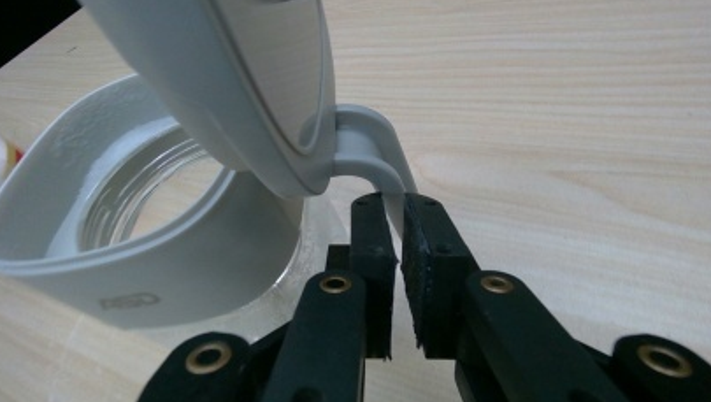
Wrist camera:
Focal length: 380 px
How far is the point at 599,322 to the point at 416,92 in metres? Format: JSON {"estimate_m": 0.166}
How far is the point at 641,172 to the point at 467,302 in metres? Format: JSON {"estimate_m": 0.155}
How far is the point at 360,86 to the point at 650,116 in metres? Format: JSON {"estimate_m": 0.169}
How far is the point at 650,116 from me, looking through this camera in metres? Format: JSON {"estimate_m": 0.190}
I need to know: is the point at 599,322 nearer the camera than the point at 467,302 is? Format: JSON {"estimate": false}
Does the point at 16,366 lie farther from the camera than the point at 641,172? Format: JSON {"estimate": true}
